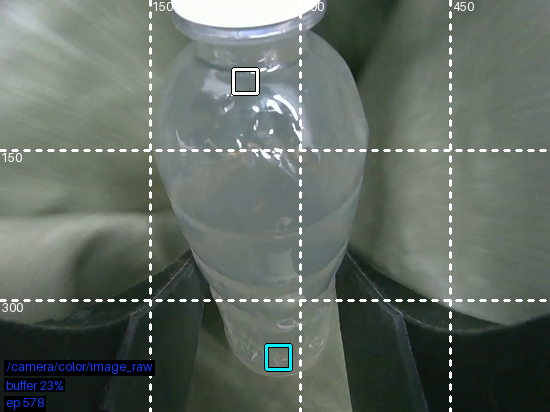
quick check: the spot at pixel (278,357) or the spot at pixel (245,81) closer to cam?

spot at pixel (245,81)

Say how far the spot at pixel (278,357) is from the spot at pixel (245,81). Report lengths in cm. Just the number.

12.6

